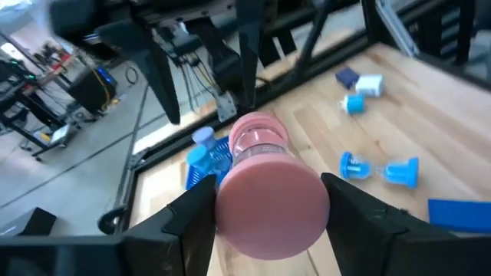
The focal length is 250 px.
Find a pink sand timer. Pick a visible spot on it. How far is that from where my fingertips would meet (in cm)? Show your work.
Where the fingertips would meet: at (270, 183), depth ≈ 11.0 cm
Pink sand timer: at (264, 180), depth ≈ 8.9 cm
Forward = object depth − fingertip depth = 8.9 − 11.0 = -2.1 cm
Right of the fingertips ≈ -0.4 cm
Down from the fingertips ≈ -0.5 cm
Distance = √(forward² + right² + down²) = √((-2.1)² + (-0.4)² + (-0.5)²) = 2.2 cm
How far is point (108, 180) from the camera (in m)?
2.497
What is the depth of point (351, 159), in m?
0.383
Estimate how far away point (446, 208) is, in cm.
29.6
